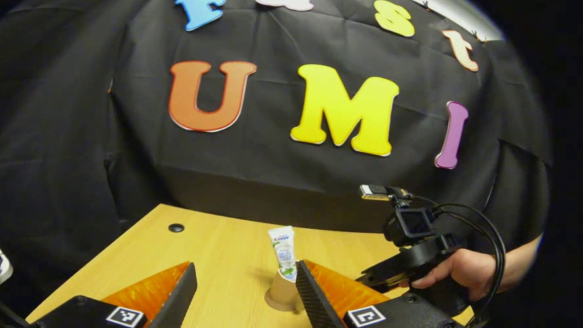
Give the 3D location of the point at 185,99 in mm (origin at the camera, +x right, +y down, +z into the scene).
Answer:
(-350, -262, 622)

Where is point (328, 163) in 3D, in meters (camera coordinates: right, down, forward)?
(0.126, -0.005, 0.698)

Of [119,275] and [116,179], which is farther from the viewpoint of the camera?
[116,179]

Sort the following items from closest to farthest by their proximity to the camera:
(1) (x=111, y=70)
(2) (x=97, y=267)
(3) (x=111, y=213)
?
(2) (x=97, y=267) < (1) (x=111, y=70) < (3) (x=111, y=213)

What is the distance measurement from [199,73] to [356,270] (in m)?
0.878

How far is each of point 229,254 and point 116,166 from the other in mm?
607

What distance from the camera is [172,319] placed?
6.5 cm

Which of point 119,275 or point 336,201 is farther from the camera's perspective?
point 336,201

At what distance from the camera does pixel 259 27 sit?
1.965ft

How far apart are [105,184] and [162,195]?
269 millimetres

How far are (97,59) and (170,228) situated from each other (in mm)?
772

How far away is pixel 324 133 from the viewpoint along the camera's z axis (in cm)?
68.1

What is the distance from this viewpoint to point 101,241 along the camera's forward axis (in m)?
0.563

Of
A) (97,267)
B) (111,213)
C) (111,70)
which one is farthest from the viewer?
(111,213)

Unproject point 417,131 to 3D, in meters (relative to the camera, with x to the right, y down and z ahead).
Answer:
(0.477, -0.145, 0.678)

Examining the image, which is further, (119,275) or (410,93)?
(410,93)

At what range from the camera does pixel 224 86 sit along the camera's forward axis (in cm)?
62.9

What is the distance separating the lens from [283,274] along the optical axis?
36.5 cm

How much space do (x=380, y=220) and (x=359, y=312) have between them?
0.806 m

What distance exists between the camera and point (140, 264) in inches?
14.02

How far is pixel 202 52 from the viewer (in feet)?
1.965

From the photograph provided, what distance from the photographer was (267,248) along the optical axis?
22.79 inches

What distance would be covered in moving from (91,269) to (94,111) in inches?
24.35
